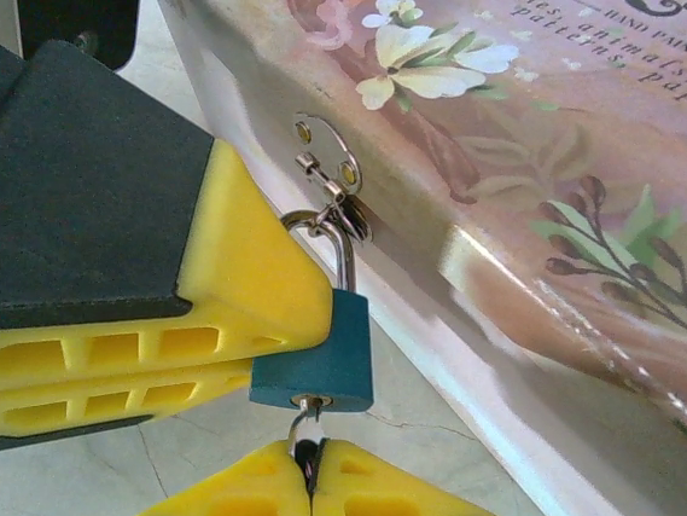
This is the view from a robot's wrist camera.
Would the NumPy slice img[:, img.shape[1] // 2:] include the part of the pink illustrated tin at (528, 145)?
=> Yes.
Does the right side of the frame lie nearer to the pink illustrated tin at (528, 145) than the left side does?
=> Yes.
